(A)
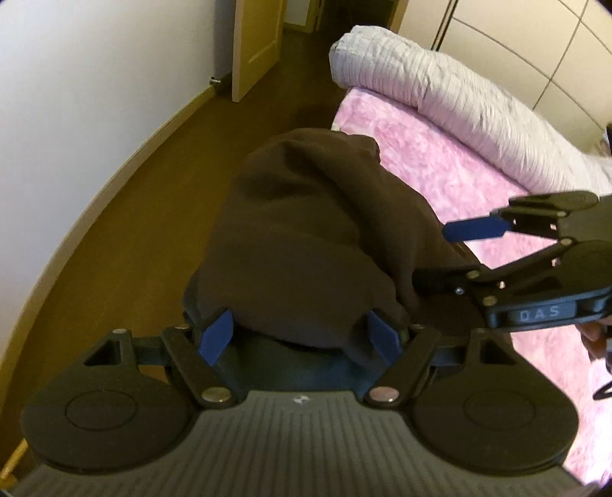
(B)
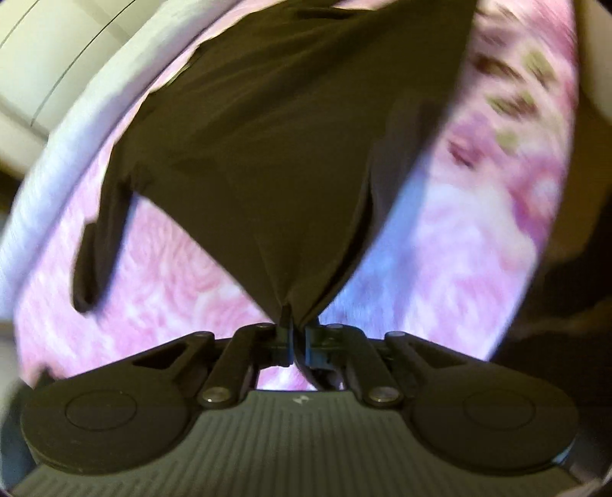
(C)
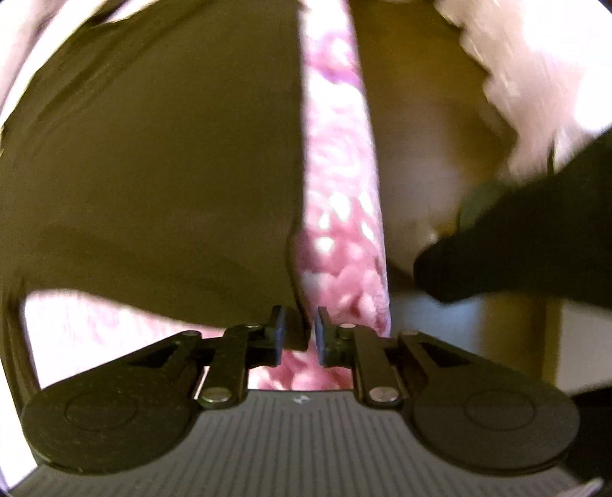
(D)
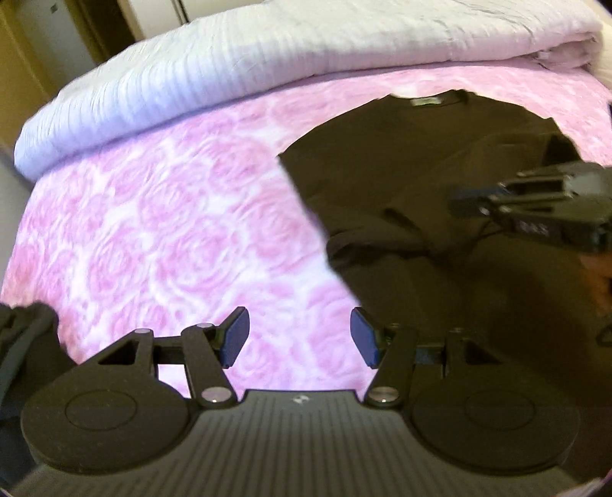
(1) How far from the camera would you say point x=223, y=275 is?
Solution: 0.321 m.
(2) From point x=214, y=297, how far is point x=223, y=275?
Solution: 0.029 m.
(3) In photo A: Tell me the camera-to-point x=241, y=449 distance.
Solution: 0.046 m.
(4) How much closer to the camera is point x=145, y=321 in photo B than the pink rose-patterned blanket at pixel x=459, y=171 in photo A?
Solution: 0.193 m.
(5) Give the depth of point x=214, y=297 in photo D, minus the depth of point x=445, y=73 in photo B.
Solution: 0.083 m.
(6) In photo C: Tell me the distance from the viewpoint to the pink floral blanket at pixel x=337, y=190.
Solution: 0.192 m.
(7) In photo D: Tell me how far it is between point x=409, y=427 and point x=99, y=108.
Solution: 0.667 m.
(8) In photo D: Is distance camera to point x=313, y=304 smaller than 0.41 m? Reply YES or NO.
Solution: YES.
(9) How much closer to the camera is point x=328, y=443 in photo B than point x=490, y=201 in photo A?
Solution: 0.428 m.
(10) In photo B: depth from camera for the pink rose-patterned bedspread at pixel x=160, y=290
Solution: 0.306 m.
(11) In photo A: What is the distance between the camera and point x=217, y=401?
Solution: 0.061 m.
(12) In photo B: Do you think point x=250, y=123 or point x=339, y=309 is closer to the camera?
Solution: Point x=339, y=309.
